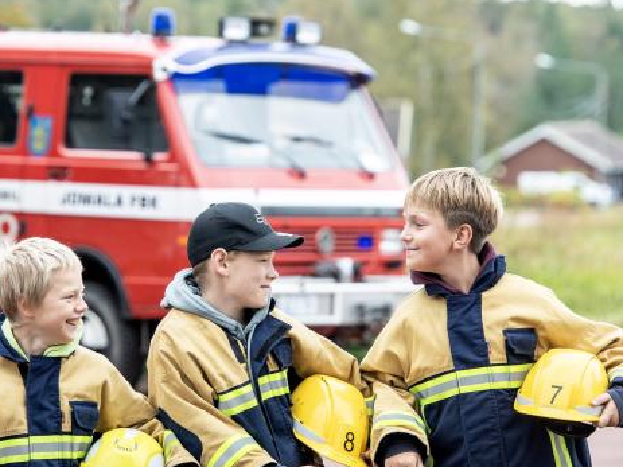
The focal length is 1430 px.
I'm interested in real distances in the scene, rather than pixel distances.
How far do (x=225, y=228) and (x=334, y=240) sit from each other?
6209mm

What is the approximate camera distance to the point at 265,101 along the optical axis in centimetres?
1053

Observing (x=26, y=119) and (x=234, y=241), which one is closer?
(x=234, y=241)

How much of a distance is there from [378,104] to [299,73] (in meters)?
0.83

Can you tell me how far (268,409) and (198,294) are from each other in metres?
0.41

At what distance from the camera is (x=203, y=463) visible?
4001 mm

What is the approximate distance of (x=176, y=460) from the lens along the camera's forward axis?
3.95 m

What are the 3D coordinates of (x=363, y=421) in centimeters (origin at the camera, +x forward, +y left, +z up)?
(412, -15, -54)

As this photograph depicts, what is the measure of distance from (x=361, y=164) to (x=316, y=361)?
259 inches

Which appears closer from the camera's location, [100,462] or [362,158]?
[100,462]

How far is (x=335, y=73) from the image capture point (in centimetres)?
1093

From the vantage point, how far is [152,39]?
10.8 metres

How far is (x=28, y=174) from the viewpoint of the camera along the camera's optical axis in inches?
413

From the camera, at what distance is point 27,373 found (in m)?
4.04

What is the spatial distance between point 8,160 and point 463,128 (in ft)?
182

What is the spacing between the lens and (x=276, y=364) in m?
4.21

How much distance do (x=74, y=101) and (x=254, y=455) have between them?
701cm

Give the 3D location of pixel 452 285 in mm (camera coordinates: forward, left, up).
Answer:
(4253, -421, -156)

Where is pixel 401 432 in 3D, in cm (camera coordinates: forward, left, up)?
(398, -25, -55)

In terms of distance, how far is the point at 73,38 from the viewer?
10820 mm

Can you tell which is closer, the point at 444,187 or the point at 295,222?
the point at 444,187
